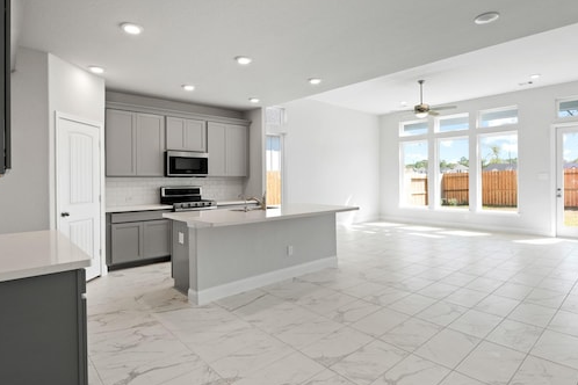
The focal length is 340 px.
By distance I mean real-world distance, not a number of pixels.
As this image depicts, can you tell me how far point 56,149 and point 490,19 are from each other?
15.0 ft

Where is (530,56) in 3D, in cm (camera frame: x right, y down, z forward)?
(362, -204, 489)

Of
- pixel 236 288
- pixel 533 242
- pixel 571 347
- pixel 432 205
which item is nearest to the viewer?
pixel 571 347

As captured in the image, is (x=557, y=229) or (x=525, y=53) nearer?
(x=525, y=53)

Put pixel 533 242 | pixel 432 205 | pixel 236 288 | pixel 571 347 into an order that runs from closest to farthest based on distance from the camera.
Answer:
pixel 571 347 < pixel 236 288 < pixel 533 242 < pixel 432 205

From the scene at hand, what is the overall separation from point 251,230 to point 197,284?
0.81 metres

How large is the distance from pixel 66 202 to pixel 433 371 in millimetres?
4086

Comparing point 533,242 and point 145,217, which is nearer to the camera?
point 145,217

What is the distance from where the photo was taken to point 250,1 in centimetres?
262

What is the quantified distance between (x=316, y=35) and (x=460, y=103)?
6152mm

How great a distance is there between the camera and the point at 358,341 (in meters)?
2.65

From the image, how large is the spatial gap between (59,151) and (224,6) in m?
2.61

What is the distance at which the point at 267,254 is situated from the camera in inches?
161

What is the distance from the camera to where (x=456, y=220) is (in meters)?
8.26

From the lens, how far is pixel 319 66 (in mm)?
4165

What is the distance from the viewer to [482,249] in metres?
5.68

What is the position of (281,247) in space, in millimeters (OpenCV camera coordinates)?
(-89, 676, 4227)

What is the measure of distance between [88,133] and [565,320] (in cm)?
544

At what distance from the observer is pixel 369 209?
31.6ft

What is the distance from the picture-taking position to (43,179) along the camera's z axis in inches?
148

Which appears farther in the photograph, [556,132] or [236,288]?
[556,132]

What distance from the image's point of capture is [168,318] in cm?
318

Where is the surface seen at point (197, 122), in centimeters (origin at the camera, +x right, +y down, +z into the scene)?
(-157, -122, 589)
